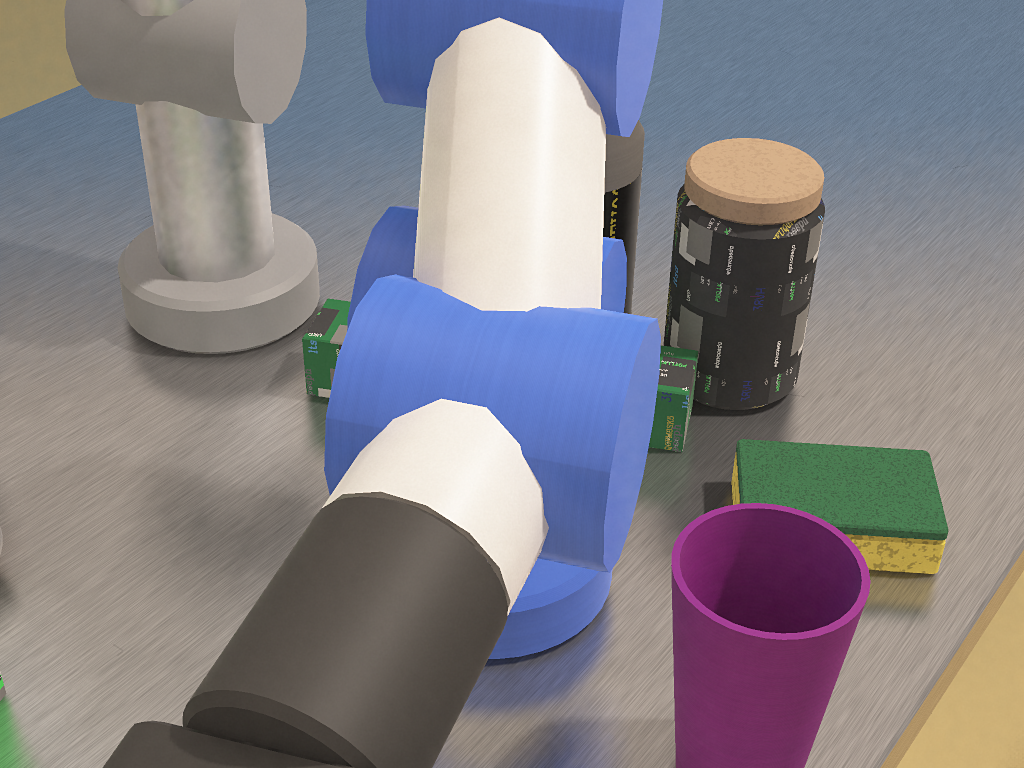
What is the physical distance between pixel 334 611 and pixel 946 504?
41.5 centimetres

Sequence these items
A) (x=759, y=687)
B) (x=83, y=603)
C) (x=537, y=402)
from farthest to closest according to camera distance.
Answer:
(x=83, y=603) → (x=759, y=687) → (x=537, y=402)

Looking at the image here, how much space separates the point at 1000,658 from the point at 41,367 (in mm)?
1119

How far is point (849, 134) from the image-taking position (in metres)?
1.039

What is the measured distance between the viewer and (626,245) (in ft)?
2.485

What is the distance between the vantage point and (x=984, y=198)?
963mm

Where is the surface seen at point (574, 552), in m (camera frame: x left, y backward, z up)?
(-0.020, -0.454, -0.054)

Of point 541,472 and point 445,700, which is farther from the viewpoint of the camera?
point 541,472

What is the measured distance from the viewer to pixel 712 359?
74.4 centimetres

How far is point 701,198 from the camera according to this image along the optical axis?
70.5 centimetres

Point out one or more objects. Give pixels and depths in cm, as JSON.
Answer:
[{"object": "jar", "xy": [744, 268], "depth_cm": 70.8}, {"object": "cup", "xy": [752, 672], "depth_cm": 49.5}]

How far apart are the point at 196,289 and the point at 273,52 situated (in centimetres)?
14.0

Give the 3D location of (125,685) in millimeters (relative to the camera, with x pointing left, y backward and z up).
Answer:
(163, -603, -127)

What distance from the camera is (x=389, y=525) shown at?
1.331 feet

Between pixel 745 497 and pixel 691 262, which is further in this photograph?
pixel 691 262

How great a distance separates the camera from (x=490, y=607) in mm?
413

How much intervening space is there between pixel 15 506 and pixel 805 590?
1.260 feet

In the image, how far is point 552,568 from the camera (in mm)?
614
